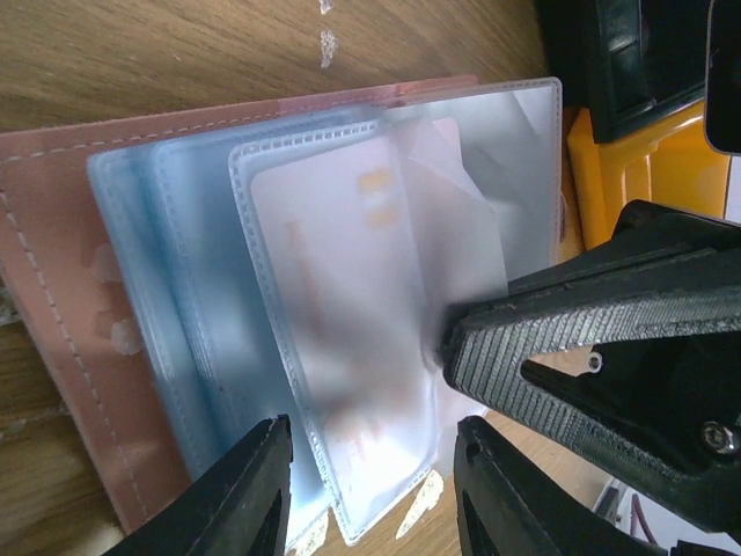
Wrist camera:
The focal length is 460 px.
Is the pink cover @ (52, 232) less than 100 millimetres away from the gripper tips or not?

Yes.

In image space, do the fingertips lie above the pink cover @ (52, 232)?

No.

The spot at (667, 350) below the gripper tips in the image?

No.

